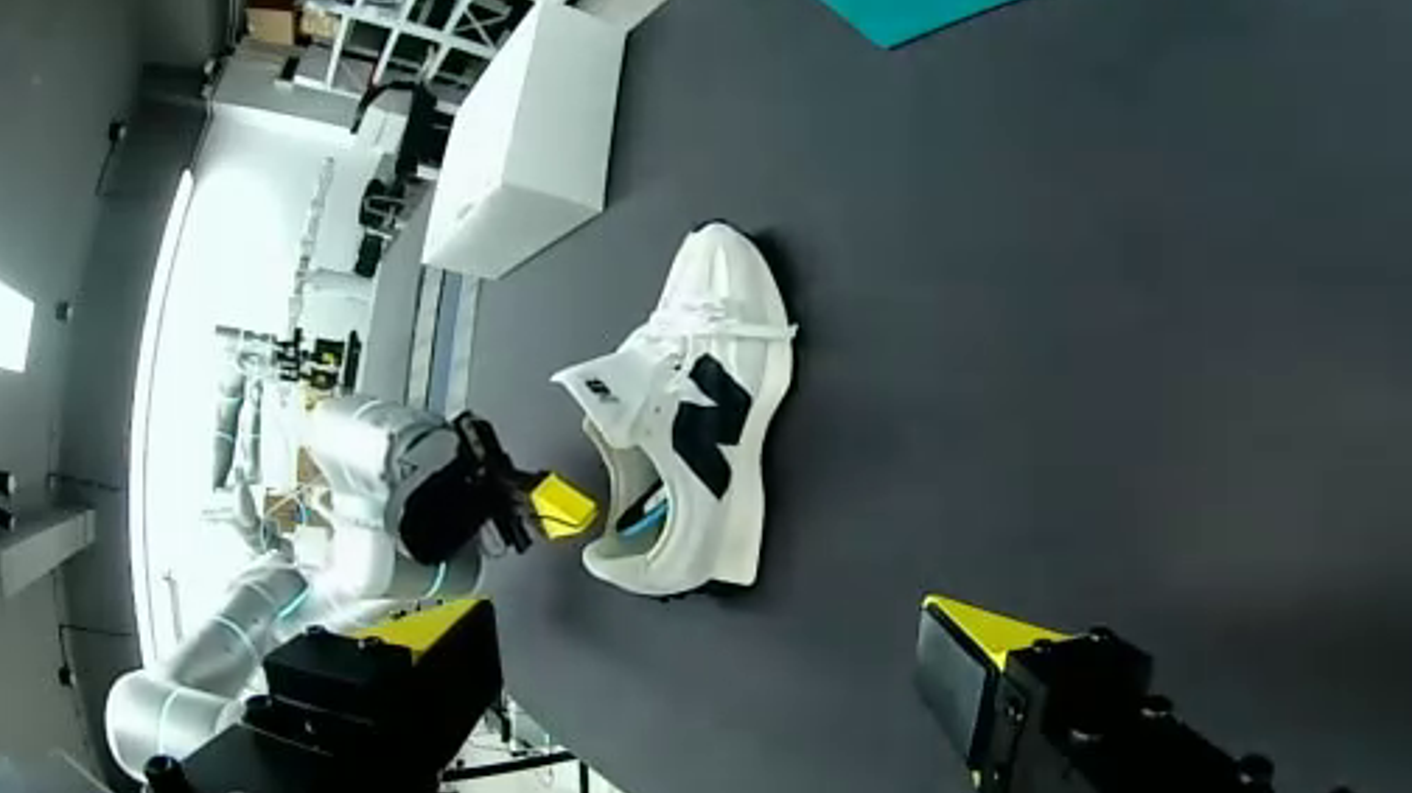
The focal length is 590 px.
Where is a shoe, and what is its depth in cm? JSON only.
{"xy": [679, 410], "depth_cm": 40.2}
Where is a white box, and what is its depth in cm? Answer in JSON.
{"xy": [522, 177], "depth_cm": 62.1}
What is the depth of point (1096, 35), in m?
0.26
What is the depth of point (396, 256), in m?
2.04
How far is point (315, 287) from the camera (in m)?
3.36
